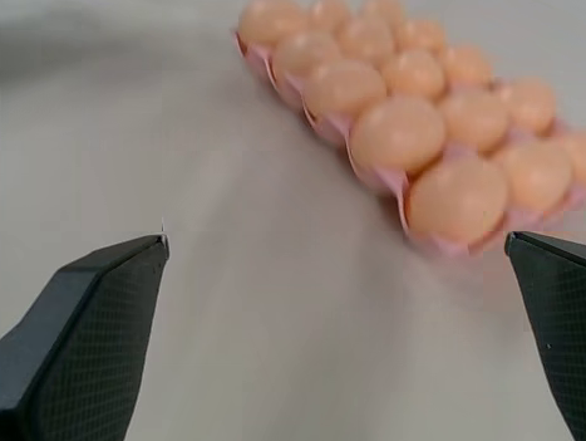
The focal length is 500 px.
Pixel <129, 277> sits 83 mm from the camera.
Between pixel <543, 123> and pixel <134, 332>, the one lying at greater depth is pixel <543, 123>.
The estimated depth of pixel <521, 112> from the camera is 277 mm.
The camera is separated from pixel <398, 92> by 282 mm.
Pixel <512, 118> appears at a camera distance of 272 mm.
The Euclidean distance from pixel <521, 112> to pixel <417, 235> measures 111 mm.
